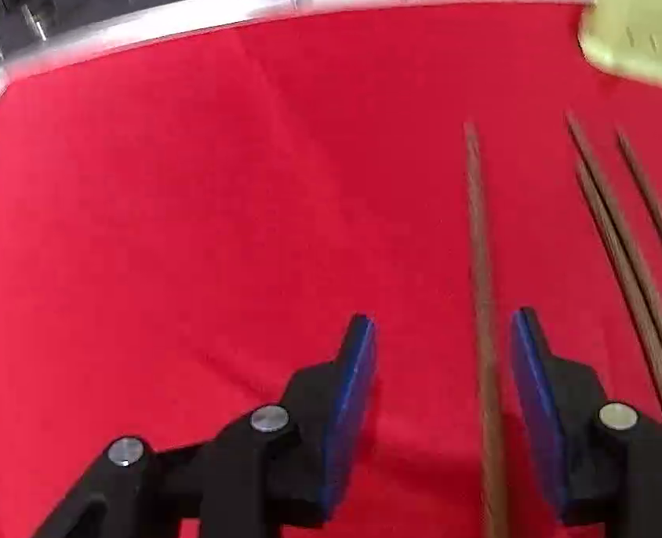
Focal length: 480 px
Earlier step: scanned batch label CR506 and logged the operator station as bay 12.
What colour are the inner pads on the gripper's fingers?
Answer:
Blue
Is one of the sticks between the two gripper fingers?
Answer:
Yes, one stick lies between the two fingers.
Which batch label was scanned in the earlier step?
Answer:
CR506
From the camera, how far is the red cloth near (168, 194)? Don't use digits.
Answer:
Twenty-four centimetres
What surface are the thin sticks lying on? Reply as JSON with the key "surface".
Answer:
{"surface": "red cloth"}
How far into the scene is the surface at (130, 27), counting from the camera? Don't use digits.
Answer:
Thirty-seven centimetres
